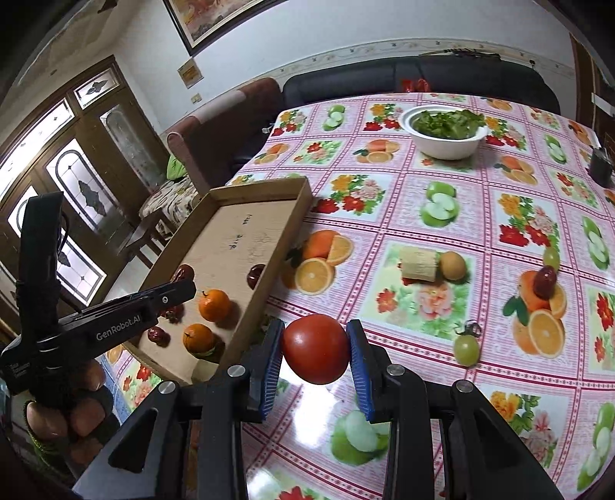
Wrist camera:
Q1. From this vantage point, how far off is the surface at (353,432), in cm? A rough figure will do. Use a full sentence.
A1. Looking through the camera, the surface at (353,432) is about 14 centimetres away.

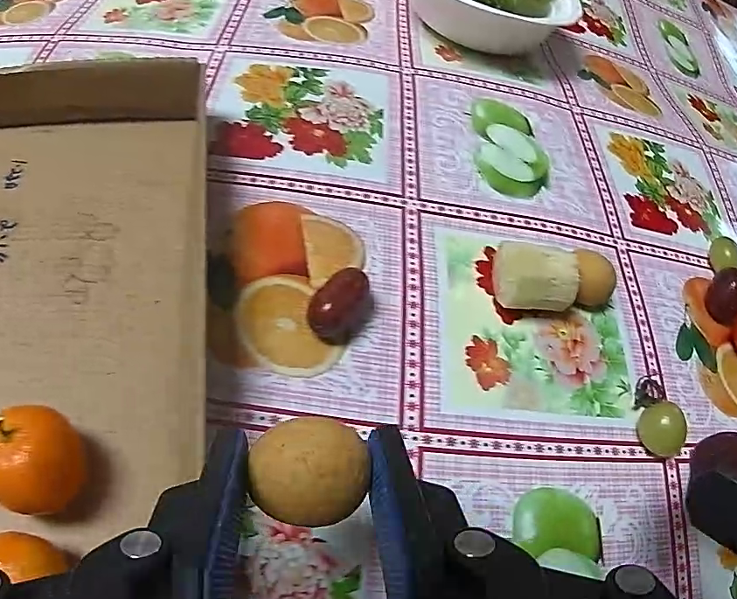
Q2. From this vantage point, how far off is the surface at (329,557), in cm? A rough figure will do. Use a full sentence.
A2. Looking through the camera, the surface at (329,557) is about 17 centimetres away.

